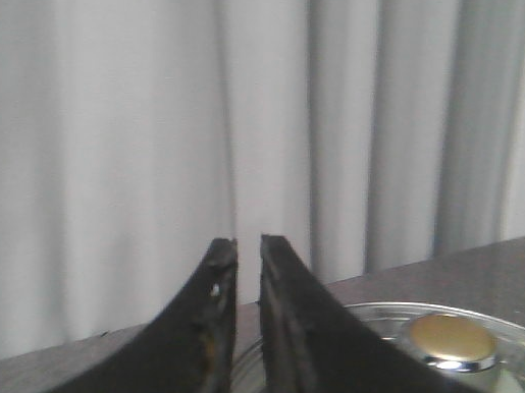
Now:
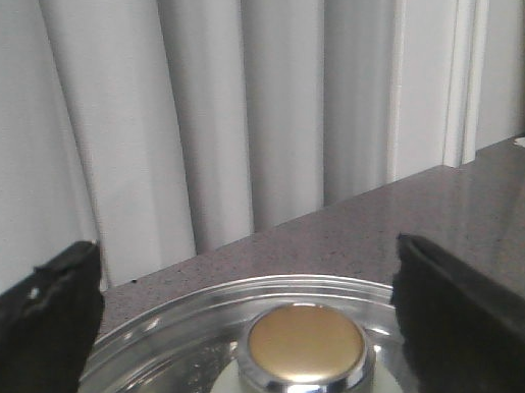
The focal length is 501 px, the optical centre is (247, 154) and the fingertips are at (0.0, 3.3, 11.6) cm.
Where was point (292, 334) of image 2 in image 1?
[442, 331]
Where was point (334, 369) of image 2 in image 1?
[472, 356]
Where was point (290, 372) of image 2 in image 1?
[440, 353]
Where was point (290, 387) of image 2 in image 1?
[440, 362]
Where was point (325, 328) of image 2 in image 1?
[466, 331]
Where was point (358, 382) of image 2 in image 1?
[489, 367]
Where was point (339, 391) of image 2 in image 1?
[475, 369]
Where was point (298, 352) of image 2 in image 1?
[446, 343]
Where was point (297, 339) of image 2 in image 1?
[446, 335]
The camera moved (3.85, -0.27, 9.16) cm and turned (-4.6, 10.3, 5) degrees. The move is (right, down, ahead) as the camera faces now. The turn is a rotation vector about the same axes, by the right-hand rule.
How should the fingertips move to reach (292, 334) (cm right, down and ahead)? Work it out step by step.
In image 1: (442, 331)
Lens distortion: small
Corrected for the turn = (442, 331) rotated by (4.6, -10.3, -5) degrees = (353, 267)
Shift in y = 267 − 334 = -67 px
Pixels from centre = 267 − 154 = 113 px
Depth = (focal length × move down − pixels from centre × move ahead) ÷ shift = (501 × (-0.27) − 113 × 9.16) ÷ (-67) = (-135.27 − 1035.08) ÷ (-67) = -1170.35 ÷ (-67) = 17.5 cm
Right of the camera = (x − centre x) × depth ÷ focal length = (292 − 247) × 17.5 ÷ 501 = 1.6 cm
Down from the camera = (y − centre y) × depth ÷ focal length = (334 − 154) × 17.5 ÷ 501 = 6.3 cm
Offset = (right, down, depth) − fingertips = (1.6, 6.3, 17.5) − (0.0, 3.3, 11.6) = (1.6, 3.0, 5.9) cm
Between the fingers? no
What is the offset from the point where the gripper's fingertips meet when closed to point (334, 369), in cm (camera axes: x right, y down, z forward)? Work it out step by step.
In image 1: (472, 356)
Lens distortion: small
Corrected for the turn = (472, 356) rotated by (4.6, -10.3, -5) degrees = (380, 285)
Shift in y = 285 − 369 = -84 px
Pixels from centre = 285 − 154 = 131 px
Depth = (focal length × move down − pixels from centre × move ahead) ÷ shift = (501 × (-0.27) − 131 × 9.16) ÷ (-84) = (-135.27 − 1199.96) ÷ (-84) = -1335.23 ÷ (-84) = 15.9 cm
Right of the camera = (x − centre x) × depth ÷ focal length = (334 − 247) × 15.9 ÷ 501 = 2.8 cm
Down from the camera = (y − centre y) × depth ÷ focal length = (369 − 154) × 15.9 ÷ 501 = 6.8 cm
Offset = (right, down, depth) − fingertips = (2.8, 6.8, 15.9) − (0.0, 3.3, 11.6) = (2.8, 3.5, 4.3) cm
Between the fingers? no
